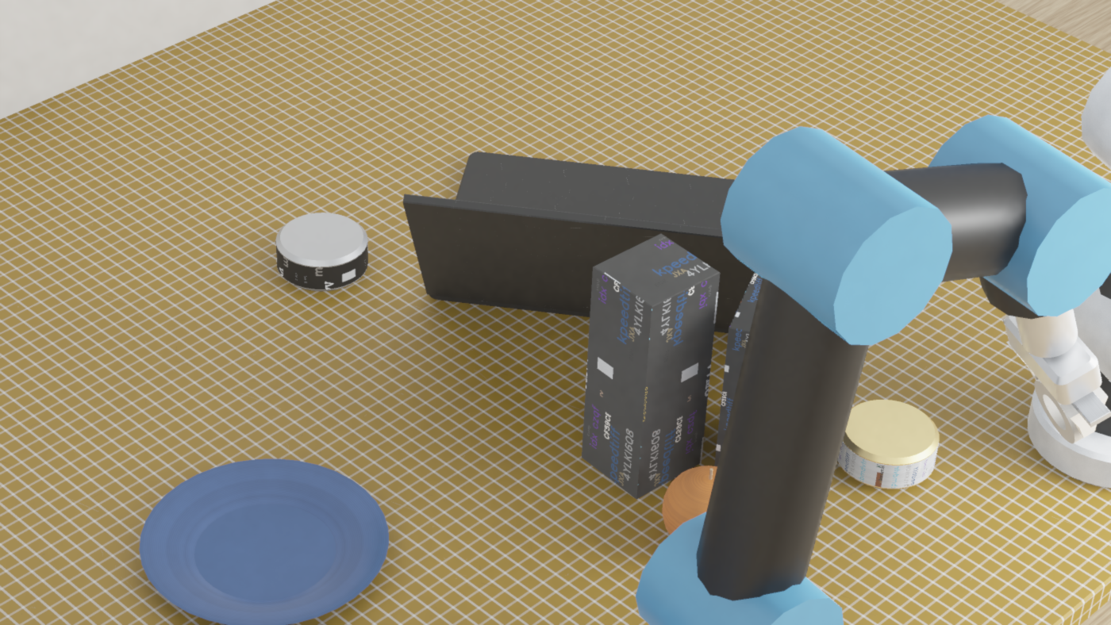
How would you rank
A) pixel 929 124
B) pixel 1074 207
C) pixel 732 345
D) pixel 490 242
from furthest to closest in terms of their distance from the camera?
pixel 929 124 > pixel 490 242 > pixel 732 345 > pixel 1074 207

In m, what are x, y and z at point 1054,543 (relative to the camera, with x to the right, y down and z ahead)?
(0.410, 0.190, 1.957)

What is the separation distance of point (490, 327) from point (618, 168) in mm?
277

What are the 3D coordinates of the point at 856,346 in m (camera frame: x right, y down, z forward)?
(0.199, 0.022, 1.572)

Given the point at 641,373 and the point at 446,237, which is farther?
the point at 446,237

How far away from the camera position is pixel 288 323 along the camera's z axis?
2155mm

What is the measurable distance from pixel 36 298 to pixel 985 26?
3.605ft

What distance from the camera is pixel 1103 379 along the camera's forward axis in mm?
1987

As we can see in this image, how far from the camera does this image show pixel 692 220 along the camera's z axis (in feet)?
7.51

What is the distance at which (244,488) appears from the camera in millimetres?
1958

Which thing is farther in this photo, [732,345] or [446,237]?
[446,237]

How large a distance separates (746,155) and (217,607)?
822 mm

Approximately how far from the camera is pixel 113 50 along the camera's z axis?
8.126 ft

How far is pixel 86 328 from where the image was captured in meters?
2.14

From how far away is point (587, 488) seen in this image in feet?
6.53

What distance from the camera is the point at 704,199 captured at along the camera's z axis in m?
2.32

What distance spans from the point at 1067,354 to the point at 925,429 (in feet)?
0.82
